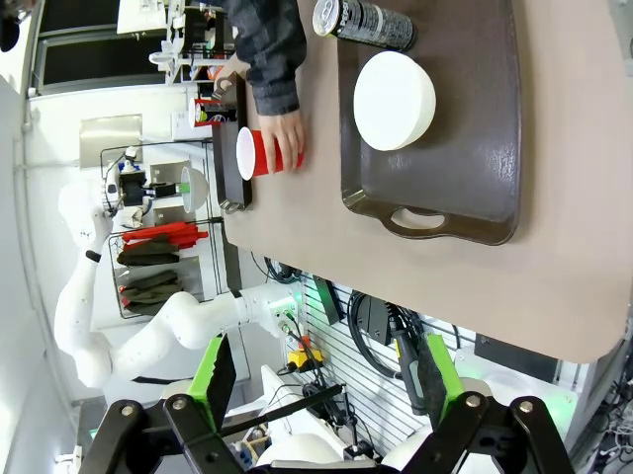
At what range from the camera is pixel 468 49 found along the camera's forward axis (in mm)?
319

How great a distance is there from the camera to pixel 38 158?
11.168 feet

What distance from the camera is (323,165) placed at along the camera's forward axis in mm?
616

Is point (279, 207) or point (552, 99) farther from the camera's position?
point (279, 207)

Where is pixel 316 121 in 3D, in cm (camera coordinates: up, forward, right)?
(21.9, 61.4, -0.9)

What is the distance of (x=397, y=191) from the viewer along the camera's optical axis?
18.19 inches

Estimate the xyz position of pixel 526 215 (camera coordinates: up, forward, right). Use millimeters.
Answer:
(28, 307, 198)

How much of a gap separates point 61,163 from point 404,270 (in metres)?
4.662

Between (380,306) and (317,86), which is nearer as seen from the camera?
(317,86)

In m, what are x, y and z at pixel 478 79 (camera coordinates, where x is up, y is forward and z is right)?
(0.171, 0.319, 0.162)

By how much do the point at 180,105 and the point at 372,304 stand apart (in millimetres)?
4293

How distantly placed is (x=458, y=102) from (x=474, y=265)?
180 mm

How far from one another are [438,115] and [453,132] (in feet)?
0.098

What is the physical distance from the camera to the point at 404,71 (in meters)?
0.338

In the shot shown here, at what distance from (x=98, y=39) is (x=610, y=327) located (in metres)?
5.286

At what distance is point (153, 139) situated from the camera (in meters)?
4.036

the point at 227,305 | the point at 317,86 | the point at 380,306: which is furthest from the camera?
the point at 227,305

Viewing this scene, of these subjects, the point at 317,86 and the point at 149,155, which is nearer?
the point at 317,86

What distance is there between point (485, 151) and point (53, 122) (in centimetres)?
489.7

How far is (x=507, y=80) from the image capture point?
291 mm

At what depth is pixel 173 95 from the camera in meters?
4.043

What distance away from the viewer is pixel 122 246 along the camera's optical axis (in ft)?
12.951

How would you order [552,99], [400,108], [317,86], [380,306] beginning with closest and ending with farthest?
[552,99] < [400,108] < [317,86] < [380,306]
